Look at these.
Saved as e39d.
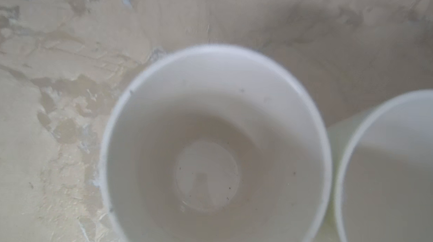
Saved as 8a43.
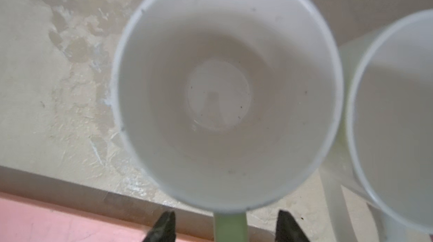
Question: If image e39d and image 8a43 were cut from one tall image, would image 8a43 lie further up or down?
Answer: Down.

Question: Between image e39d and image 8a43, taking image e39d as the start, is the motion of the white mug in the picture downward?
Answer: No.

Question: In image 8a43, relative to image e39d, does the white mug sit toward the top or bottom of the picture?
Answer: Top.

